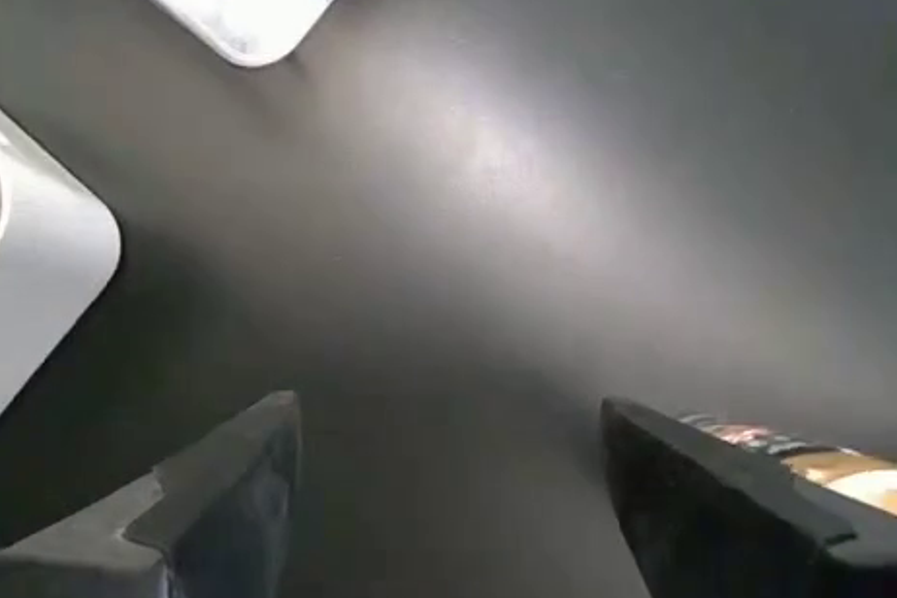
How far ahead of the fingertips, along the approach axis, is the white tub located at <20, 292>?
Answer:
Approx. 10.4 centimeters
How far sideways must you move the gripper to be aligned with the white tub located at <20, 292>?
Answer:
13.6 centimeters to the left
